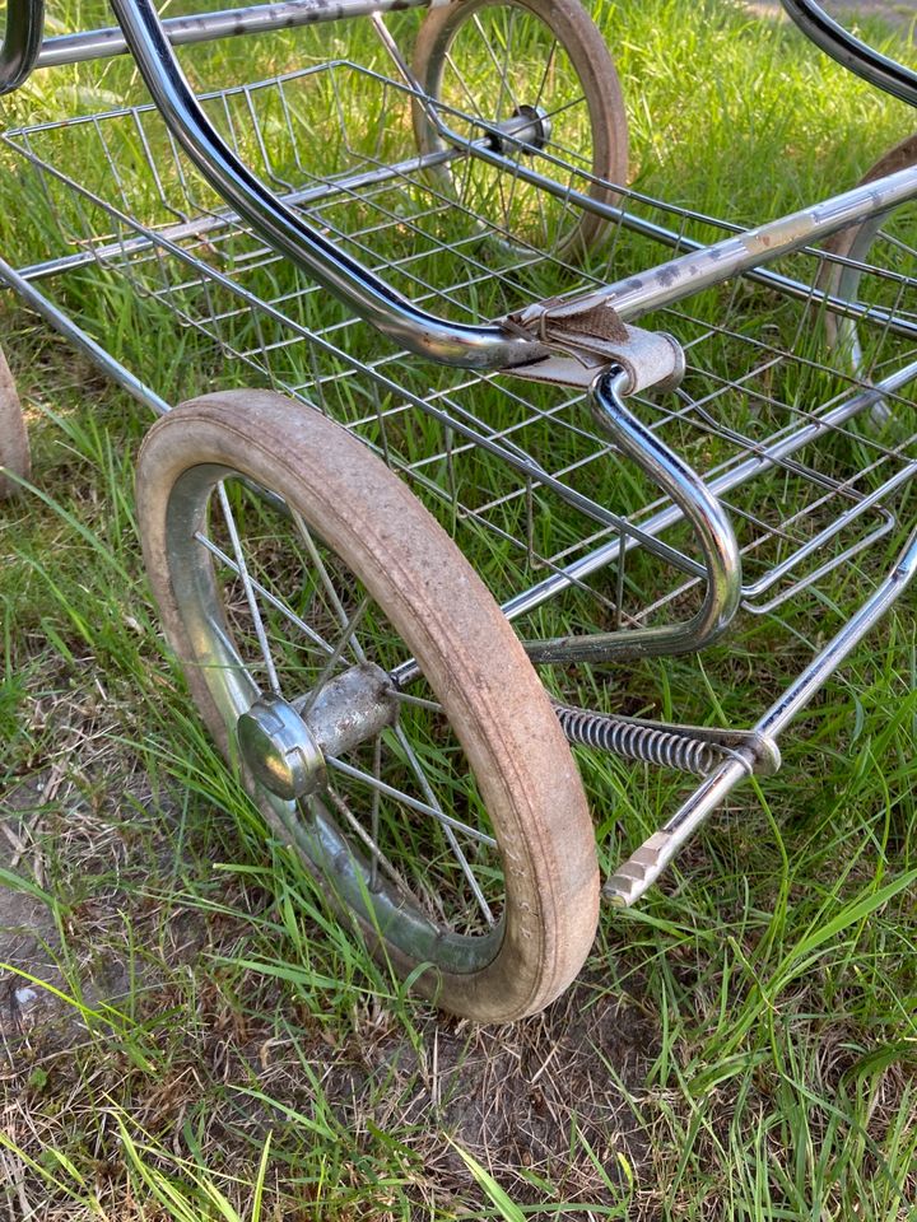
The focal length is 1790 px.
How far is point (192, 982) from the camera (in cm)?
82.3
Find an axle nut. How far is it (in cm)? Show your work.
Position in the image: (279, 749)
Edge pixels: (255, 702), (303, 794)
Apparent size = sqrt((303 - 255)**2 + (794 - 702)**2) = 104 px
Real size ~ 4.6 cm
Distance from the camera = focal length * real size / apparent size = 1790 * 4.6 / 104 = 79.2 cm
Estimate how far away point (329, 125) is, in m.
1.344
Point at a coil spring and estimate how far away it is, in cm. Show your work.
Position in the image: (637, 741)
Edge pixels: (558, 719), (718, 761)
Apparent size = sqrt((718 - 558)**2 + (761 - 719)**2) = 165 px
Real size ~ 6.9 cm
Distance from the camera = focal length * real size / apparent size = 1790 * 6.9 / 165 = 74.9 cm
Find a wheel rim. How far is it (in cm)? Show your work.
Position in the image: (305, 667)
Edge pixels: (190, 469), (480, 969)
Apparent size = sqrt((480 - 190)**2 + (969 - 469)**2) = 578 px
Real size ~ 28.4 cm
Distance from the camera = focal length * real size / apparent size = 1790 * 28.4 / 578 = 88.0 cm
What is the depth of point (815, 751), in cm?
91.4
